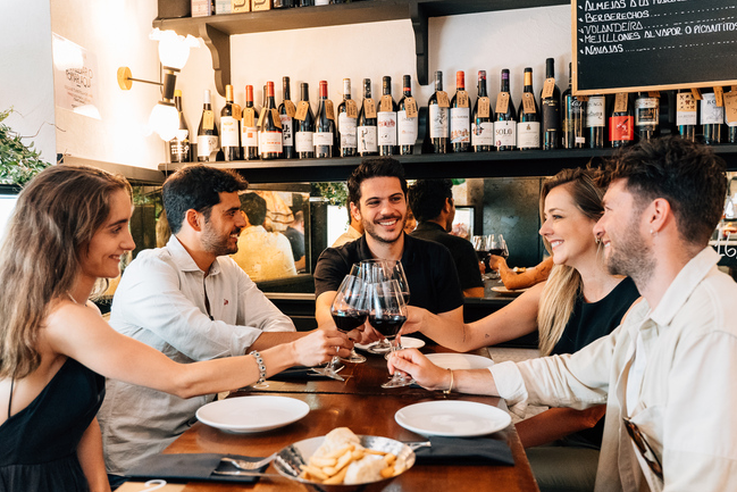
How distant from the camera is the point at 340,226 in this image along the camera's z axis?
3395mm

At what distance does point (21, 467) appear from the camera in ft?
4.26

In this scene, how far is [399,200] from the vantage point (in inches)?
99.1

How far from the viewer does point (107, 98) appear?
2997mm

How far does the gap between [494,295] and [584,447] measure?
54.0 inches

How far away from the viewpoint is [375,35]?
3252 millimetres

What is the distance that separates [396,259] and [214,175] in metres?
0.80

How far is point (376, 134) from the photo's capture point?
309cm

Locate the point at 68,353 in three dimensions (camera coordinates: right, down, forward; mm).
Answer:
(-642, 231, 1326)

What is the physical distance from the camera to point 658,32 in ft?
8.93

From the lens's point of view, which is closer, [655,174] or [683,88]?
[655,174]

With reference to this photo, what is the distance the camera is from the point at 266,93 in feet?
11.2

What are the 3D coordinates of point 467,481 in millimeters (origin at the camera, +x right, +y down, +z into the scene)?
(156, 371, 964)

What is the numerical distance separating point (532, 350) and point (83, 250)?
7.25ft

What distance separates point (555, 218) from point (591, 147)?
1.01 meters

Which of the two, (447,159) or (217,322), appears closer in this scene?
(217,322)

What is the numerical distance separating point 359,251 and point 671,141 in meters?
1.49

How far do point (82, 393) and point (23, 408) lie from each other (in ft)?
0.37

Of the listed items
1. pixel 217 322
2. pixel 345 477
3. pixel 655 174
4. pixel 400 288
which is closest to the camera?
pixel 345 477

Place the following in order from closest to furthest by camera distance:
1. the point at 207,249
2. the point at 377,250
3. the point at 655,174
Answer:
1. the point at 655,174
2. the point at 207,249
3. the point at 377,250

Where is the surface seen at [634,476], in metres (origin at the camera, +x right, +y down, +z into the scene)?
(0.59, 0.51, 1.34)

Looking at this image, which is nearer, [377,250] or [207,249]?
[207,249]

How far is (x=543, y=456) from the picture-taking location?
162cm
